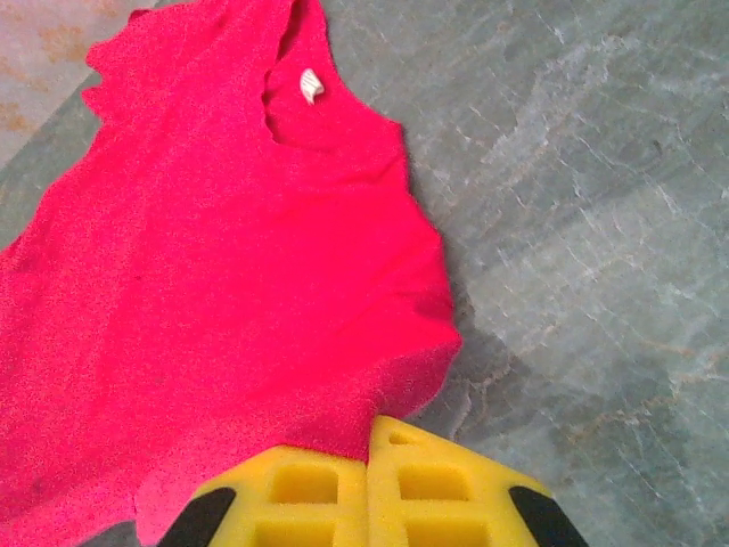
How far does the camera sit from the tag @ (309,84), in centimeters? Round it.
Roughly 34 centimeters.

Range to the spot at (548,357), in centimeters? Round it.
Roughly 23 centimeters.

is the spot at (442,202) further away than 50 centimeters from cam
No.

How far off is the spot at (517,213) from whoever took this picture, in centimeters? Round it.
Roughly 25 centimeters.

